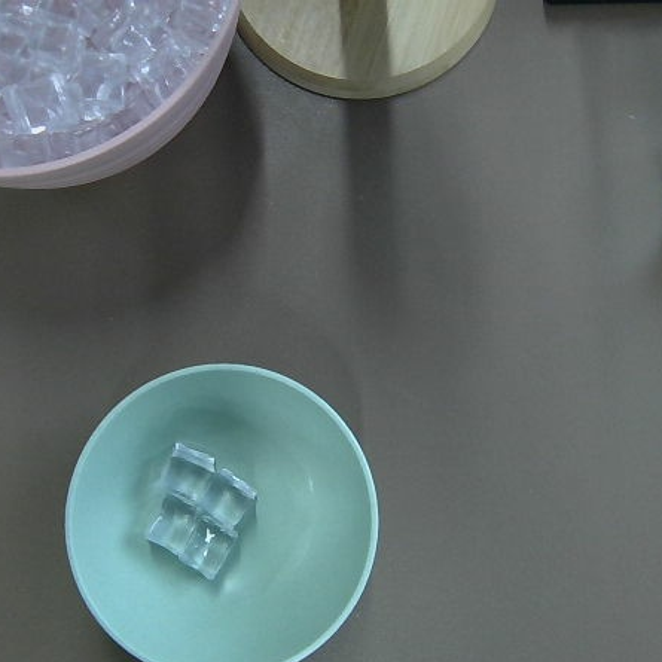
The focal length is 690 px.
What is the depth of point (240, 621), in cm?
33.0
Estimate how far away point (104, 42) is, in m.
0.318
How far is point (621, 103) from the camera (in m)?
0.369
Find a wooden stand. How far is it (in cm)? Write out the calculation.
Position in the image: (366, 36)
Edges: (252, 49), (469, 49)
Size in pixels = 469 - 252 = 217 px
Real size ≈ 11.6 cm
Distance = focal length · real size / size in pixels = 690 · 11.6 / 217 = 36.9 cm
